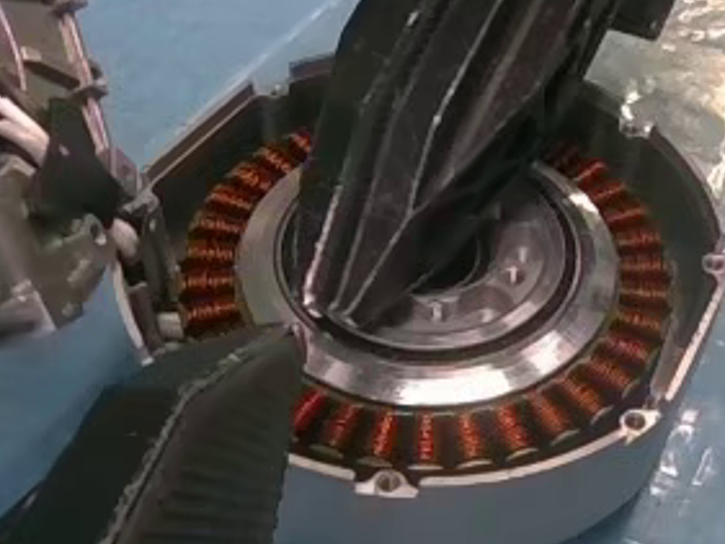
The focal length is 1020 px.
[request] Need the farther of the point at (27, 537) and the point at (723, 367) from the camera.
[reply] point at (723, 367)
[request] Which one is more distant from the lens: the point at (37, 331) or the point at (620, 114)?
[reply] point at (620, 114)
[request] Depth estimate for the point at (396, 442), please. Report lengths in inches.
[reply] 5.1
[request] Camera-to-point at (11, 320) range in inches?
[reply] 4.6
[request] What is the direct line distance between the point at (723, 367) and the point at (11, 320) in inches?
[reply] 4.2
[request] How far back from the lens is the point at (233, 269) in inches?
[reply] 5.8
